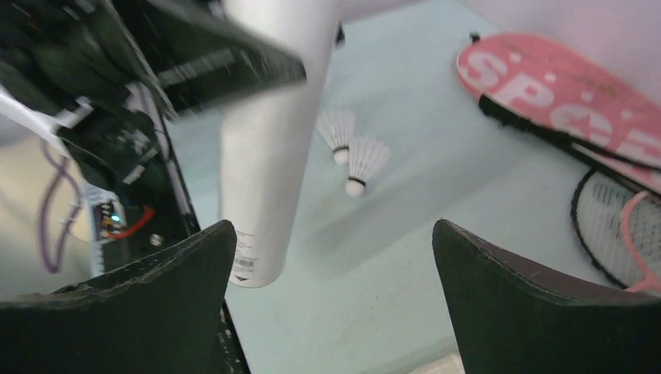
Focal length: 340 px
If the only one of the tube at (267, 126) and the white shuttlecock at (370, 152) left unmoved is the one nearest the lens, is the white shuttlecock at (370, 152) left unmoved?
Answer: No.
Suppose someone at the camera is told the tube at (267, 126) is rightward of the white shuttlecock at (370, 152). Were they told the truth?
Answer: No.
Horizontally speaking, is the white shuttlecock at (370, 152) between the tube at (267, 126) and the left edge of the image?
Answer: No.
